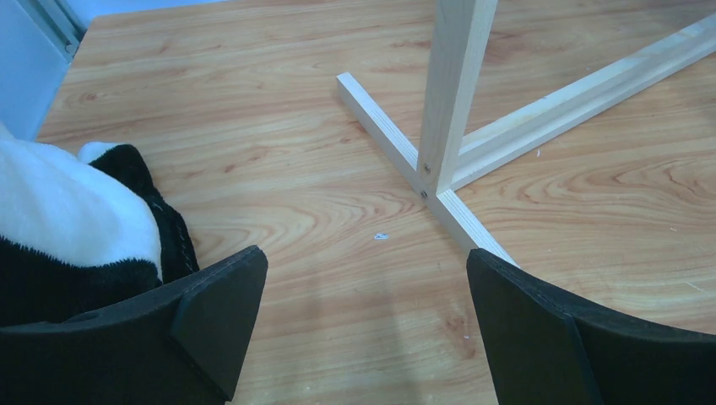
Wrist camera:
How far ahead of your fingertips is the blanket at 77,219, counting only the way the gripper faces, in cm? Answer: ~0.9 cm.
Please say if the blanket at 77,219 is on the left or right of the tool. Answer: Left.
